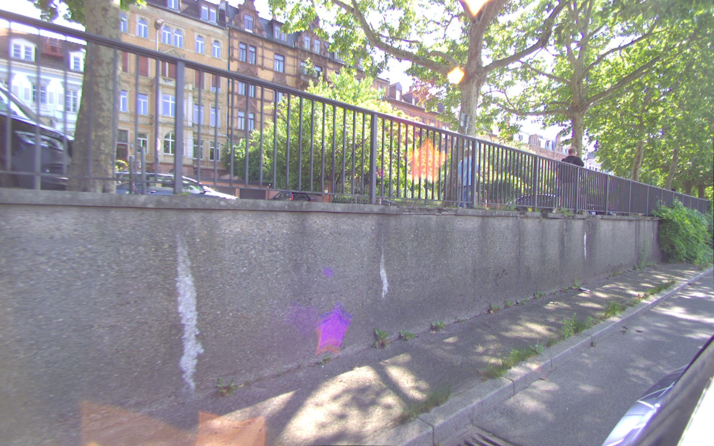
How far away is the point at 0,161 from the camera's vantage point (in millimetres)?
5127

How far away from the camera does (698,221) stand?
1340 centimetres

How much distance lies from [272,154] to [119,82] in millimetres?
30805

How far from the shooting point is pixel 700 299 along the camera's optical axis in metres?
7.02

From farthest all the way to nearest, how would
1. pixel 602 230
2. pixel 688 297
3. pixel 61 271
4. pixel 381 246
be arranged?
pixel 602 230 → pixel 688 297 → pixel 381 246 → pixel 61 271

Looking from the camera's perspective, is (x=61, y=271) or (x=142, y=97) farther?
(x=142, y=97)

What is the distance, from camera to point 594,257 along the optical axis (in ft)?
26.5

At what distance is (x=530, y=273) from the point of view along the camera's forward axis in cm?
610

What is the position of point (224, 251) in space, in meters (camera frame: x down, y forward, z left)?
(0.24, 2.85, 0.99)

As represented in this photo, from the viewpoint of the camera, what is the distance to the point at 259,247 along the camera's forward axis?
303 cm

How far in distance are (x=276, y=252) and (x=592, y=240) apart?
758 cm

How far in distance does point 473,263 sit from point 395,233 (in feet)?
5.15

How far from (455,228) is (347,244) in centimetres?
179

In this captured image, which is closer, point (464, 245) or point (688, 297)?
point (464, 245)

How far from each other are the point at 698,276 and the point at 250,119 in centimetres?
1170

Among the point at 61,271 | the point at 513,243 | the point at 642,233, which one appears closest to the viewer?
the point at 61,271

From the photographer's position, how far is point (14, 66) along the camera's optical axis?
2145 mm

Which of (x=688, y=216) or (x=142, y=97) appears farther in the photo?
(x=688, y=216)

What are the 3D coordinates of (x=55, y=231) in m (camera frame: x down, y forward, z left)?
(0.07, 2.20, 1.76)

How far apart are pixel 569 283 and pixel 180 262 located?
7.15m

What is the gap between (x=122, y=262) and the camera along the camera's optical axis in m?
2.41

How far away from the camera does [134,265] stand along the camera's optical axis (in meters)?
2.44

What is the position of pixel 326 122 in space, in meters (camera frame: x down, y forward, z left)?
(-0.90, 3.59, 0.25)
